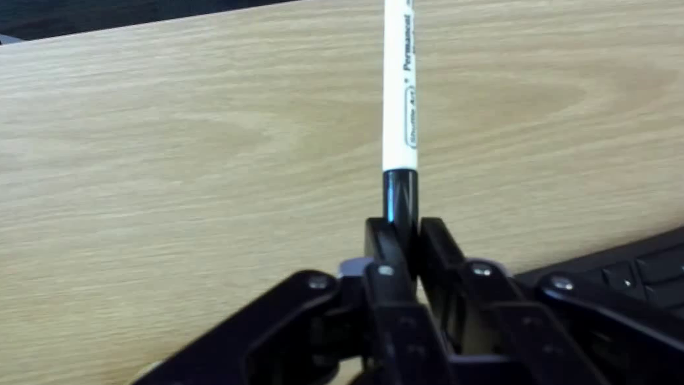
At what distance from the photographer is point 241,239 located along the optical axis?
36.8 cm

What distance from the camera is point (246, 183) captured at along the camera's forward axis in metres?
0.362

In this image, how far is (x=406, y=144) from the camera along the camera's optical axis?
0.567 ft

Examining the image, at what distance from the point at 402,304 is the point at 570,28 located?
12.15 inches

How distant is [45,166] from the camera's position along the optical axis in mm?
361

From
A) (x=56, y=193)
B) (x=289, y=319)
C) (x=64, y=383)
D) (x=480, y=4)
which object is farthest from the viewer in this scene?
(x=64, y=383)

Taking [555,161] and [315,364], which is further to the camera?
[555,161]

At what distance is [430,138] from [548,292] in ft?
0.797

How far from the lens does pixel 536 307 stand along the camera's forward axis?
4.13 inches

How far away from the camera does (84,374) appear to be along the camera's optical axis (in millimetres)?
386

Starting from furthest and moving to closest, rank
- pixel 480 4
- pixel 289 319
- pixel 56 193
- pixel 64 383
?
pixel 64 383
pixel 56 193
pixel 480 4
pixel 289 319

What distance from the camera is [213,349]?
0.309 feet

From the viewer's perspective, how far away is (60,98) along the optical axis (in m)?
0.354

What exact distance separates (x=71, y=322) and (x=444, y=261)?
35.4 centimetres

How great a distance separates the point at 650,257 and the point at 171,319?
358 millimetres

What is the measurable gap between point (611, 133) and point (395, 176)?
25.2 cm

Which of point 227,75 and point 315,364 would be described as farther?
point 227,75

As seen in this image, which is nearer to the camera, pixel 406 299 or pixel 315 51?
pixel 406 299

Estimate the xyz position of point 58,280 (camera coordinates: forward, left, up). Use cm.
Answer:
(37.4, 22.5, -7.0)

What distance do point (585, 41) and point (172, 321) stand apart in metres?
0.370

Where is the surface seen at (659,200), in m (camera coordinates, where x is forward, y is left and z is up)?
(0.359, -0.230, -0.005)

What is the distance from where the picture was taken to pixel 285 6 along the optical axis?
1.119 ft

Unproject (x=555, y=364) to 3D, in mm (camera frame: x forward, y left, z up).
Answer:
(87, -38, -31)
